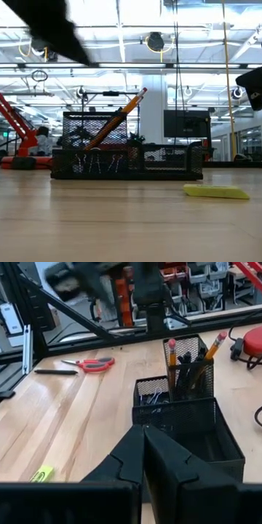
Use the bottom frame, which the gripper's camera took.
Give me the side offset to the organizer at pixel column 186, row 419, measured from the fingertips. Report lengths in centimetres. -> Right by 8 centimetres
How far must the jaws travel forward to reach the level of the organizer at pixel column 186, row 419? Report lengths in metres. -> 0.17 metres
